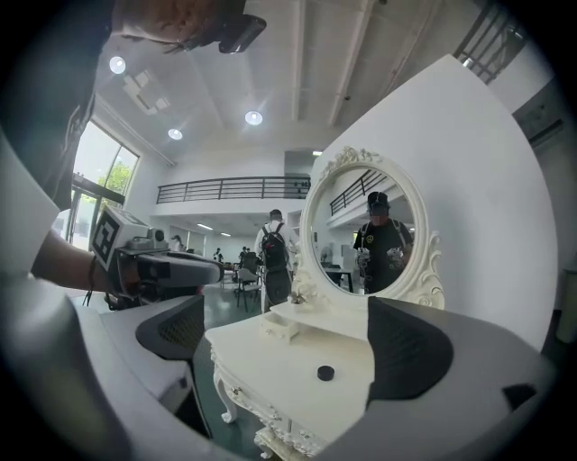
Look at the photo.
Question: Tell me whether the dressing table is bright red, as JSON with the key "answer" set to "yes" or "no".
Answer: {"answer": "no"}

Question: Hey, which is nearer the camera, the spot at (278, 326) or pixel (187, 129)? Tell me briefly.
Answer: The spot at (278, 326) is in front.

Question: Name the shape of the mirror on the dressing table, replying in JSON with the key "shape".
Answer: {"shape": "oval"}

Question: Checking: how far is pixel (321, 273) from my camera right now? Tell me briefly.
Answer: 0.62 m or so.

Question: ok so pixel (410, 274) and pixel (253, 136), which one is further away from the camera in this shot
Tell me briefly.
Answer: The farther one is pixel (253, 136).

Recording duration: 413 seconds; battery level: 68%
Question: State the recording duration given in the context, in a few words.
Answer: 413 seconds

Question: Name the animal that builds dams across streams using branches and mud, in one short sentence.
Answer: The beaver builds dams from branches and mud.

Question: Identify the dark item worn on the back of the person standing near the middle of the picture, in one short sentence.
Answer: It is a backpack.

